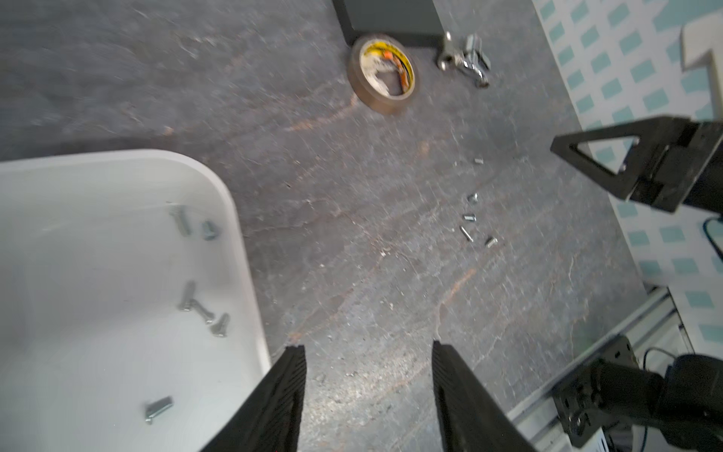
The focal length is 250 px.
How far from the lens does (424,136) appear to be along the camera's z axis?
0.352 m

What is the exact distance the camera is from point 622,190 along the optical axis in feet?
0.748

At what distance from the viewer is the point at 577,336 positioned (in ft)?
1.237

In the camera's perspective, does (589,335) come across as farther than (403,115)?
Yes

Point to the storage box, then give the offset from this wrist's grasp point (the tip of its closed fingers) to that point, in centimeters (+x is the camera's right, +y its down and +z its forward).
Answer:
(234, 219), offset (-9.2, -5.1, 8.3)

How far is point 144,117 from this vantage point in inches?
9.02

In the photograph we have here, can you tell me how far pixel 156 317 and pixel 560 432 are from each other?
0.473 m

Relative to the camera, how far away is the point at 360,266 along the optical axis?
27.5cm

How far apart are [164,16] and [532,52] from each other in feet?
2.028

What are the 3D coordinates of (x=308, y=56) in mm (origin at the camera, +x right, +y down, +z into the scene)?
(-69, -188, 309)

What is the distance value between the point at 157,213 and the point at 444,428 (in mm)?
251

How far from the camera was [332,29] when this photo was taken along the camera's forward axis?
33.2 cm

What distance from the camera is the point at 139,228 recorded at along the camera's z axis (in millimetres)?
208

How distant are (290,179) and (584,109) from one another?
2.255 ft

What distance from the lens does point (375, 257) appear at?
284 mm

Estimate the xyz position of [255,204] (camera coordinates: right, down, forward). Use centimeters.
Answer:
(-10.7, -1.4, 24.8)

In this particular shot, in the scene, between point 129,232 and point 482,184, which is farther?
point 482,184

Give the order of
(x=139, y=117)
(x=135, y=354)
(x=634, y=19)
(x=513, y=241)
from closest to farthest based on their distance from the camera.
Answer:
(x=135, y=354), (x=139, y=117), (x=513, y=241), (x=634, y=19)
